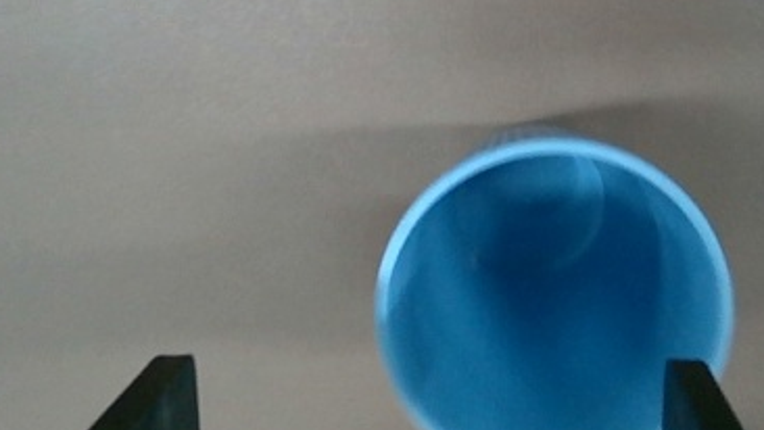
The blue cup at <554, 270> sits 12.0 cm from the gripper's fingertips.
